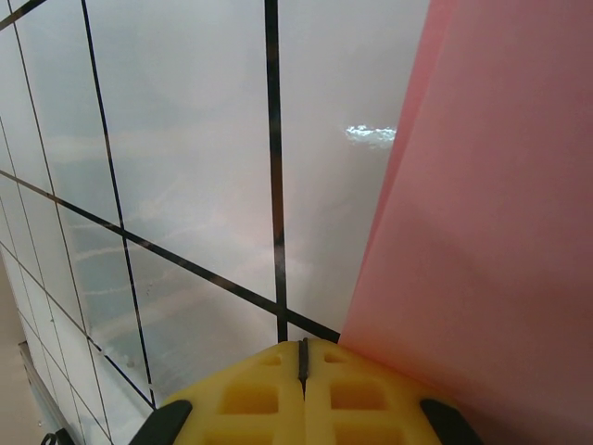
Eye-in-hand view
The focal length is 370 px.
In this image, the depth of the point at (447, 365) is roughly 6.6 cm.
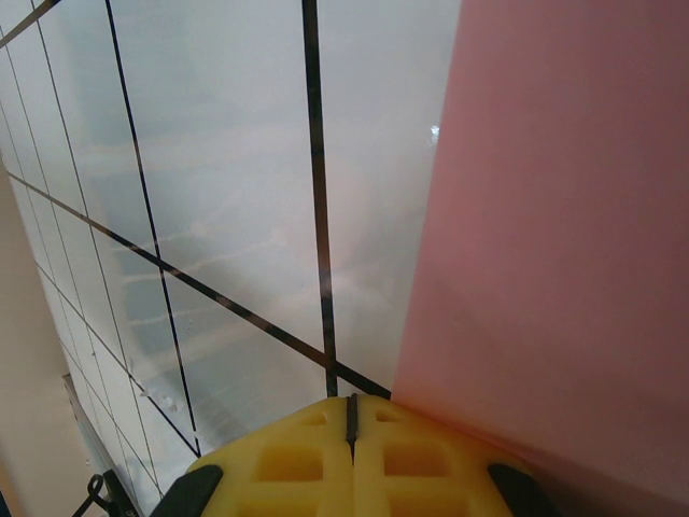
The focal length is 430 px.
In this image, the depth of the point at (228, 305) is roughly 13.0 cm.
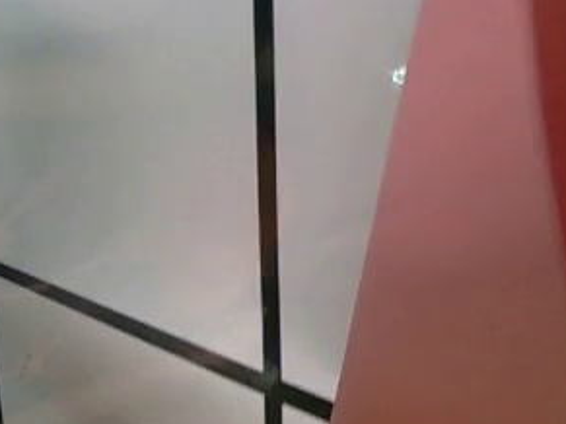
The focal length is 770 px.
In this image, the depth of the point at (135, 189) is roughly 13.6 cm.
